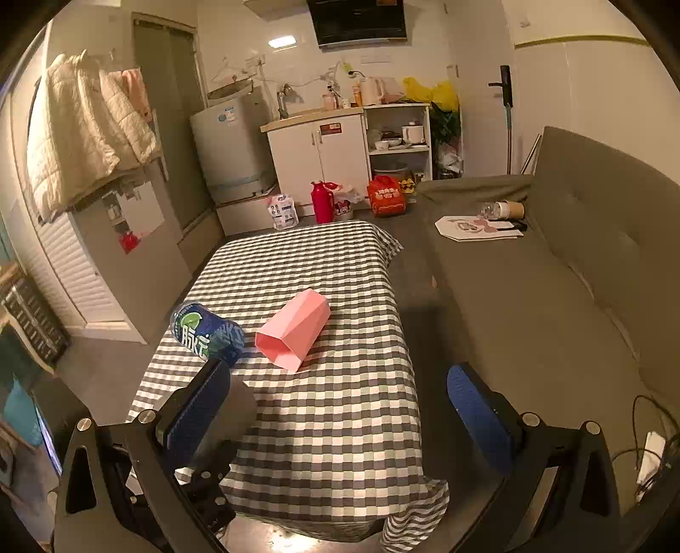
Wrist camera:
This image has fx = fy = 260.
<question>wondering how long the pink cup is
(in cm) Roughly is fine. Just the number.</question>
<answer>11</answer>
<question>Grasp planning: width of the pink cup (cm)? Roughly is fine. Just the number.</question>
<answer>6</answer>
